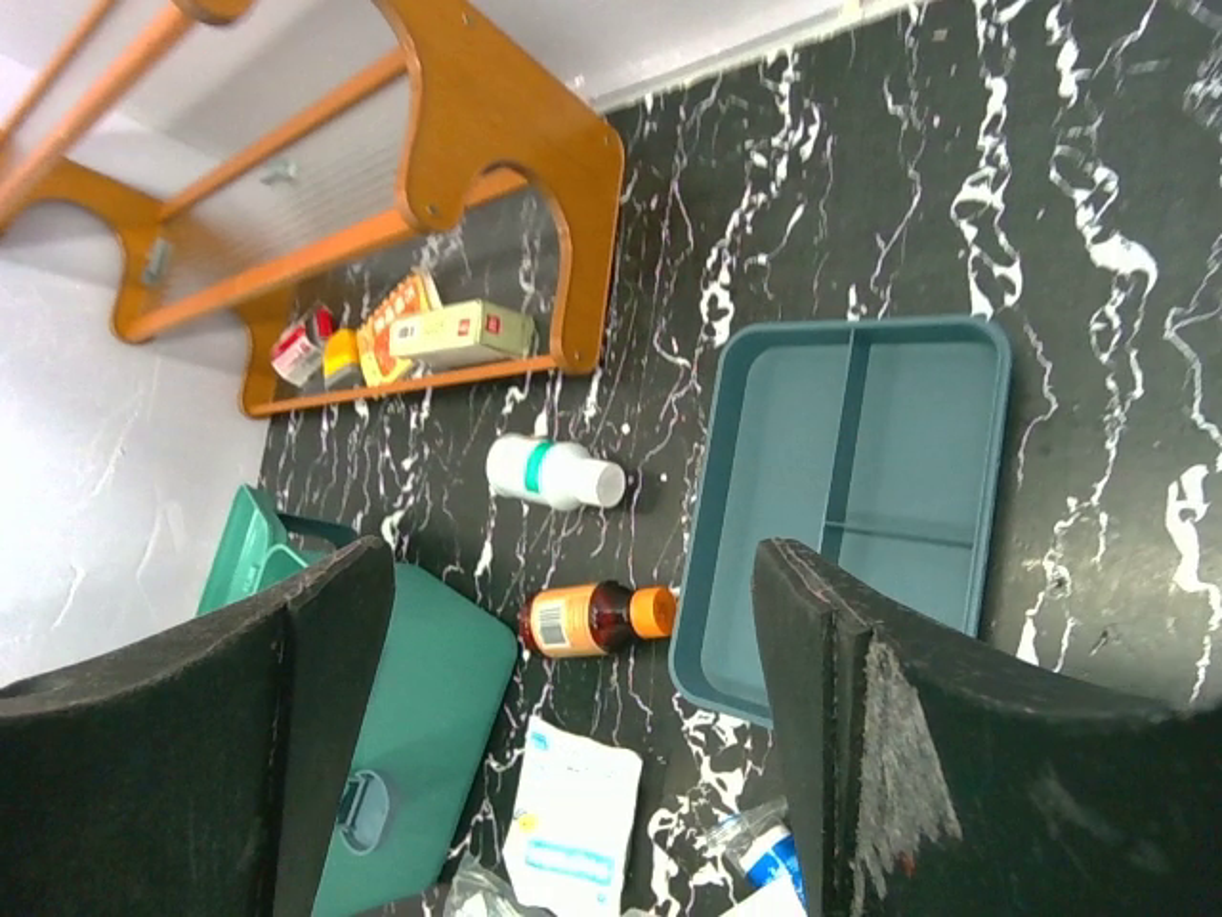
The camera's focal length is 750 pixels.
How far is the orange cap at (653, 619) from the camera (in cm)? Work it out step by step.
Physical span ~ 2.8 cm
Edge pixels: (653, 587), (653, 637)
Span in pixels = 637 - 587 = 50 px
Distance from the camera = focal length * physical span / span in pixels = 750 * 2.8 / 50 = 42.0 cm
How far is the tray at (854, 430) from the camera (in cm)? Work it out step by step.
Physical span ~ 15.6 cm
Edge pixels: (699, 499), (987, 537)
Span in pixels = sqrt((987 - 699)**2 + (537 - 499)**2) = 290 px
Distance from the camera = focal length * physical span / span in pixels = 750 * 15.6 / 290 = 40.3 cm
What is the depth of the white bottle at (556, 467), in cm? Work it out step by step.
Physical span ~ 4.1 cm
Edge pixels: (550, 506), (560, 444)
Span in pixels = sqrt((560 - 550)**2 + (506 - 444)**2) = 63 px
Distance from the camera = focal length * physical span / span in pixels = 750 * 4.1 / 63 = 48.8 cm
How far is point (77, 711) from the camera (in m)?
0.061
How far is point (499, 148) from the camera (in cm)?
46.3
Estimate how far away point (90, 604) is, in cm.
72.5
